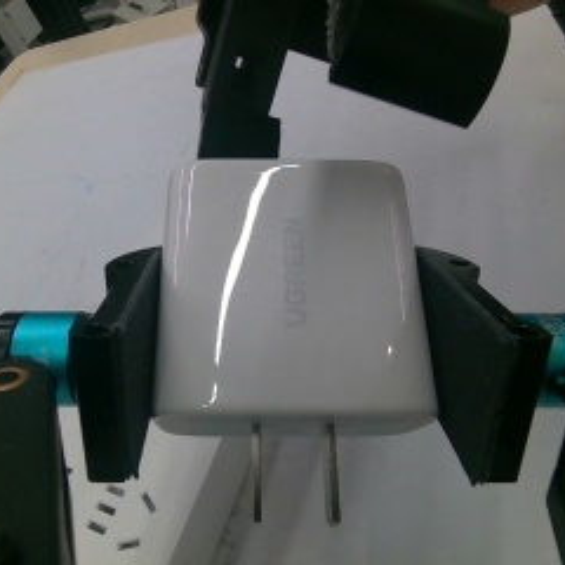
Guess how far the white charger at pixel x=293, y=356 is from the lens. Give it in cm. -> It's roughly 7.4 cm from the lens.
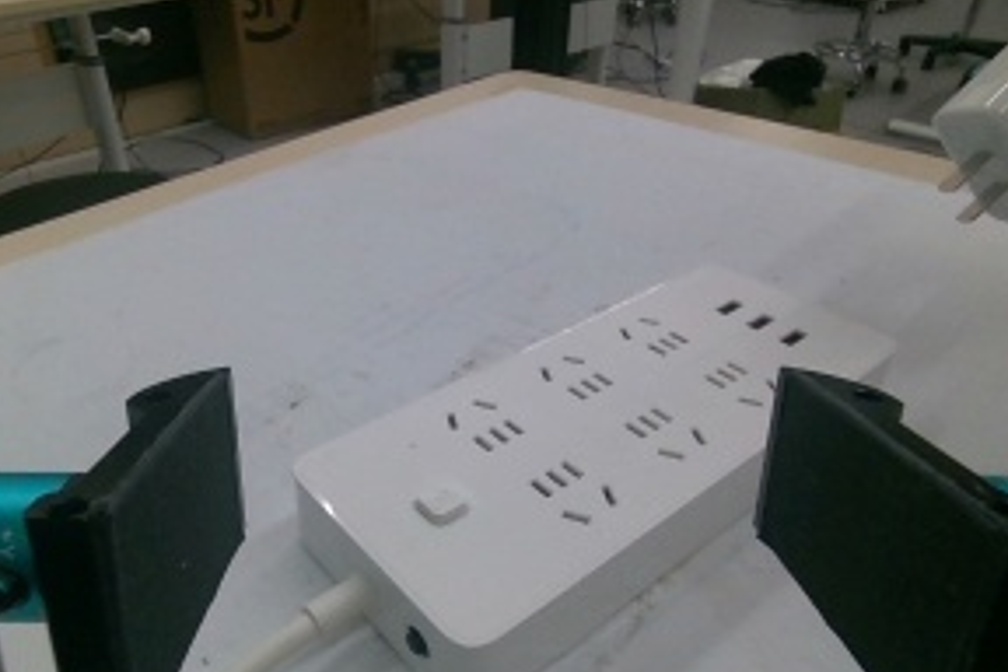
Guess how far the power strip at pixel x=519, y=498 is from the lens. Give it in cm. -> It's roughly 21.7 cm from the lens.
